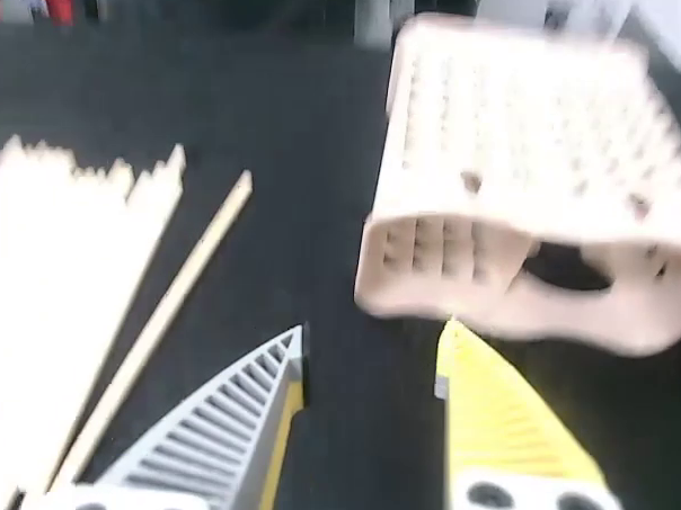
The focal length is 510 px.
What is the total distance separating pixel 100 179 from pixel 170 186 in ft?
0.130

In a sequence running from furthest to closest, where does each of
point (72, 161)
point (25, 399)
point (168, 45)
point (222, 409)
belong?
point (168, 45), point (72, 161), point (25, 399), point (222, 409)

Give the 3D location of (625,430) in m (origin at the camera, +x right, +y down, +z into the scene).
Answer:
(0.121, 0.075, 0.221)

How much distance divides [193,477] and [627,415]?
0.209 m

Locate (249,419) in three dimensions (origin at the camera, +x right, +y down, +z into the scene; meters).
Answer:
(-0.017, 0.031, 0.096)

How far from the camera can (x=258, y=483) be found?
0.091m

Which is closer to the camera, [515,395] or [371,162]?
[515,395]

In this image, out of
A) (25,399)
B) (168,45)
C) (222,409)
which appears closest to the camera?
(222,409)

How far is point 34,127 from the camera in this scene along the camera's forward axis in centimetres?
31.5

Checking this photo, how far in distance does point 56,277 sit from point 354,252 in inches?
5.77

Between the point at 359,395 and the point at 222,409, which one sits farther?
the point at 359,395

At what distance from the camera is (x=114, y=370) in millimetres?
222

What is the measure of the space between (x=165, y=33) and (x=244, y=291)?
0.810 feet

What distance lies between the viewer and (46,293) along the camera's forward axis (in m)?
0.242

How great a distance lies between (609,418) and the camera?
225mm

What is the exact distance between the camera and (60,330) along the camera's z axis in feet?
0.757

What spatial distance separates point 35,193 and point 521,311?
0.867 feet

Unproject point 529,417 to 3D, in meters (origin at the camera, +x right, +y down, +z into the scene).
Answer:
(0.036, 0.031, 0.098)

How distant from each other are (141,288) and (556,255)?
21.5 cm

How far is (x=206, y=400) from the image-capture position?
0.101 metres

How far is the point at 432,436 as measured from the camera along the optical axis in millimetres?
214

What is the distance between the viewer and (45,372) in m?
0.219
